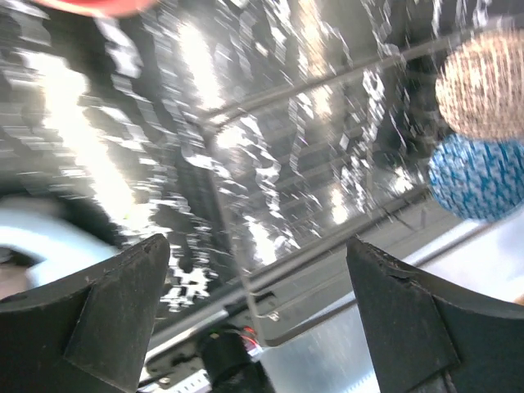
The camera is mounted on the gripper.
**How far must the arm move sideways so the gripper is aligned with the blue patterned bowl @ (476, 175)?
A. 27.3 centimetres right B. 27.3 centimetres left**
A.

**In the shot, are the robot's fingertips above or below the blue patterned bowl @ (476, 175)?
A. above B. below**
B.

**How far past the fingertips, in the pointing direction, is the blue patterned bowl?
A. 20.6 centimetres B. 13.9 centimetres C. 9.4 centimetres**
A.

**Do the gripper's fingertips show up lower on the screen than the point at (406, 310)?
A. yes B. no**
B.

